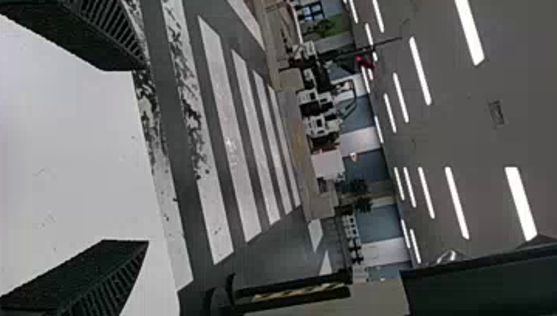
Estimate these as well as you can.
> Check the photo: how much farther is the spot at pixel (x=316, y=168) than the spot at pixel (x=395, y=33) in metres? A rough figure will do.
The spot at pixel (x=316, y=168) is farther by 1.5m.
> Check the photo: how much farther is the spot at pixel (x=372, y=65) than the spot at pixel (x=73, y=214) in metres? A rough figure will do.
The spot at pixel (x=372, y=65) is farther by 6.1m.
> Check the photo: how much farther is the spot at pixel (x=435, y=17) than the spot at pixel (x=246, y=202) in metres? A rough figure will do.
The spot at pixel (x=435, y=17) is farther by 1.4m.
> Tell me how far into the scene the spot at pixel (x=345, y=264) sits, measured from the camera. Report lengths in metres. A rough figure will do.
Around 13.2m.
> I need the actual distance from the spot at pixel (x=316, y=168) to the spot at pixel (x=395, y=33), not the on-screen one. Report lengths in metres. A rough figure will do.
Approximately 3.7m.
> Tell me the distance between the spot at pixel (x=73, y=214) and the spot at pixel (x=372, y=65). Report lengths in metres. A rough figure will do.
6.7m
